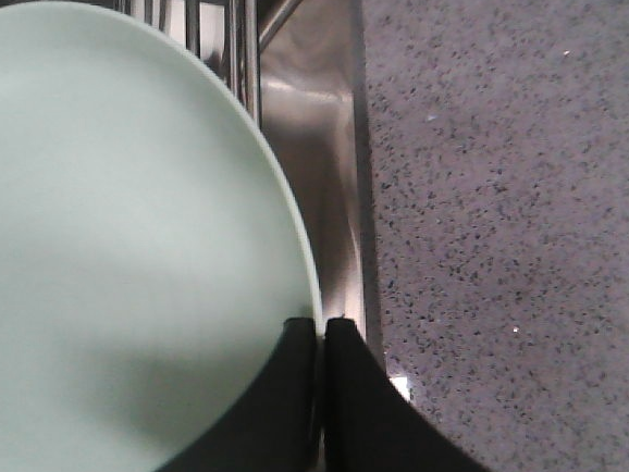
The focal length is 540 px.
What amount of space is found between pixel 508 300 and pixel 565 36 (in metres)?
0.15

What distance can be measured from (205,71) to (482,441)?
199 millimetres

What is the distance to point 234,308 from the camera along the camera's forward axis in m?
0.14

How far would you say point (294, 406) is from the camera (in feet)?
0.27

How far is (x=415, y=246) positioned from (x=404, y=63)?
85mm

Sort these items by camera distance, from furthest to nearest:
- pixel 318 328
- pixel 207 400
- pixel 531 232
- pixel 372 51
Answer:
pixel 531 232
pixel 372 51
pixel 207 400
pixel 318 328

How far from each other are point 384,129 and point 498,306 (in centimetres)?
9.7

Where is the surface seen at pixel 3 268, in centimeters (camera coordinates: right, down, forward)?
(-9.2, 1.0, 16.4)

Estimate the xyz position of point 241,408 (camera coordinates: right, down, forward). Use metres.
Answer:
(-0.011, 0.026, 0.081)

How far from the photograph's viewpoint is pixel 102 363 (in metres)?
0.15

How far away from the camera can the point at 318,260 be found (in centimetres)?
25.2

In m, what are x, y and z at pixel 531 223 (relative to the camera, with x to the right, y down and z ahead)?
(0.106, -0.006, 0.263)

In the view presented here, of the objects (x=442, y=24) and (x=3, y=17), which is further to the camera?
(x=442, y=24)

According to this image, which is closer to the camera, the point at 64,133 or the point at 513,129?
the point at 64,133

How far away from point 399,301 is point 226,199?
0.367 ft

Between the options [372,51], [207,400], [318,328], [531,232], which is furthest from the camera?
[531,232]

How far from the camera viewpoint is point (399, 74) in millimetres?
246

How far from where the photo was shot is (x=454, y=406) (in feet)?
0.78

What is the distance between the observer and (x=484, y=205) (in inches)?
10.05

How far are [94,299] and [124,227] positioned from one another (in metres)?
0.02

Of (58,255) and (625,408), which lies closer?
(58,255)

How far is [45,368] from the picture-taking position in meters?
0.16

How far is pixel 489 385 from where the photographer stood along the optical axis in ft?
0.80
